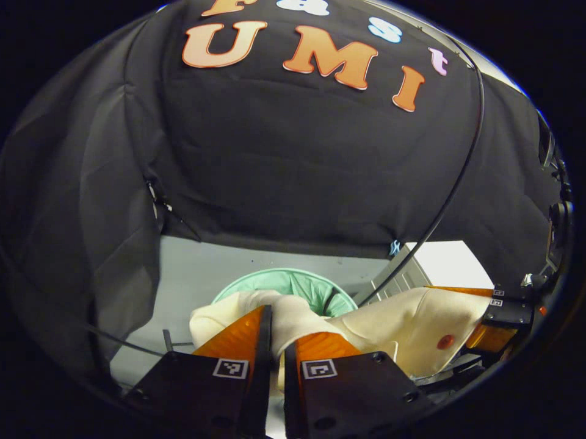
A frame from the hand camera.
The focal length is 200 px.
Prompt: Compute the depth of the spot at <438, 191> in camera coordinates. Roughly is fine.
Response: 81 cm

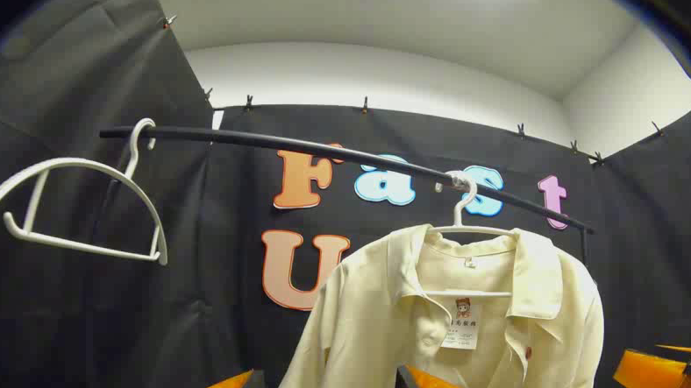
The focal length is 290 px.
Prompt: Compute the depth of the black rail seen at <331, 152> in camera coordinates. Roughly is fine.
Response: 35 cm

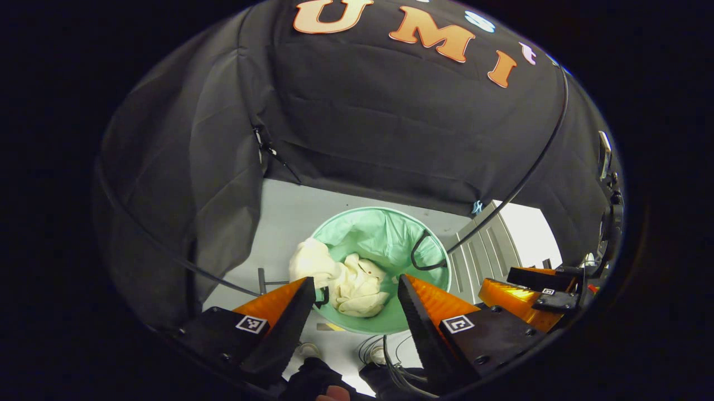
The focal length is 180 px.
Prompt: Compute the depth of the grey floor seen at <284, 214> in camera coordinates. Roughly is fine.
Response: 90 cm

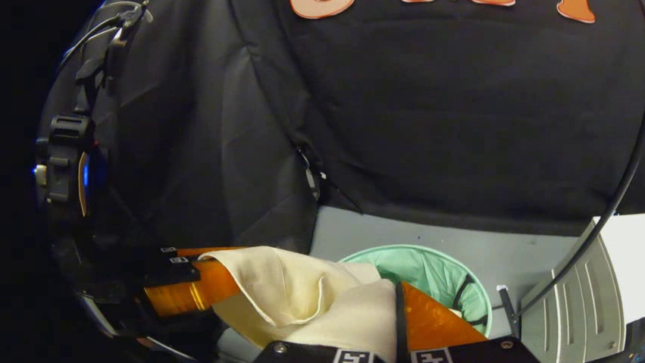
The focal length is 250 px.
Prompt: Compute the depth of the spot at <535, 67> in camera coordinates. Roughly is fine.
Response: 43 cm

